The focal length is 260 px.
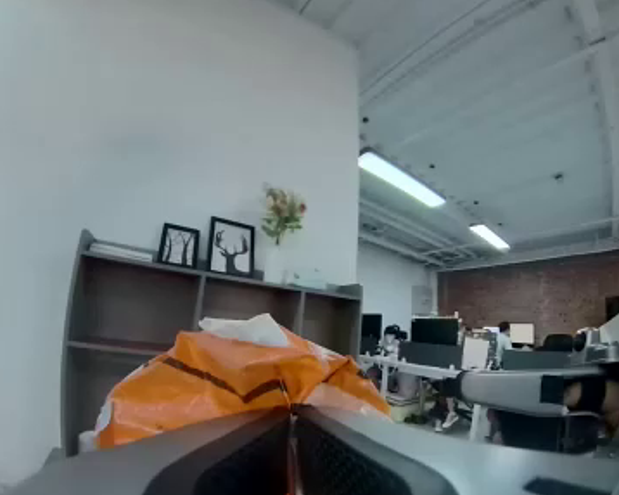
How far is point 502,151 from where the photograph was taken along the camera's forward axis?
8.051 feet

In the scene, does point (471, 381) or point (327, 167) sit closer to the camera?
point (471, 381)

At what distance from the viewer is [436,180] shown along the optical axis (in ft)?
10.51

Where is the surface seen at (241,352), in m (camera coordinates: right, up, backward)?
(-0.031, -0.048, -0.111)

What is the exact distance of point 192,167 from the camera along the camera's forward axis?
826 millimetres

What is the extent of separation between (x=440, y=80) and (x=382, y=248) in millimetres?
3299

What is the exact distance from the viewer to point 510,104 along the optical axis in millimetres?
1856

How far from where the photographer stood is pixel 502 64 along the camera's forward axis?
1.53 m

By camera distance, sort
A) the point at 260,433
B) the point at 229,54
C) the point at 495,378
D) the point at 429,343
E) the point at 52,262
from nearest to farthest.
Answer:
the point at 260,433 < the point at 495,378 < the point at 52,262 < the point at 229,54 < the point at 429,343

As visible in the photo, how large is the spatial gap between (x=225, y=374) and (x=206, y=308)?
716 mm

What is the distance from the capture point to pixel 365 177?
3306 mm

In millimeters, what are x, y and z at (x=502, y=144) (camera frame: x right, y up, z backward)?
(2020, 1113, -2356)

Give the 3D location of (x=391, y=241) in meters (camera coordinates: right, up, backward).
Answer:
(1.483, 0.121, -4.635)

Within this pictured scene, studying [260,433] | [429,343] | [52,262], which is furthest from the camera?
[429,343]

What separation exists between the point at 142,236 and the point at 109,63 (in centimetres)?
69.3

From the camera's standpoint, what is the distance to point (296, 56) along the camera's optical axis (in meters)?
1.25

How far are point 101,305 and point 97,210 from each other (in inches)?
10.97

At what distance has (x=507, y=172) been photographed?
2.77 meters

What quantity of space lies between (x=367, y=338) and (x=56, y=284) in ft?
12.34

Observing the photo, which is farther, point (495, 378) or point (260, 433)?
point (495, 378)

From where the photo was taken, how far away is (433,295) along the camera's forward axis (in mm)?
5228

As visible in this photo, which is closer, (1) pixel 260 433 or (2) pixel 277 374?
(1) pixel 260 433

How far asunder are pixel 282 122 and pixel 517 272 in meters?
5.60
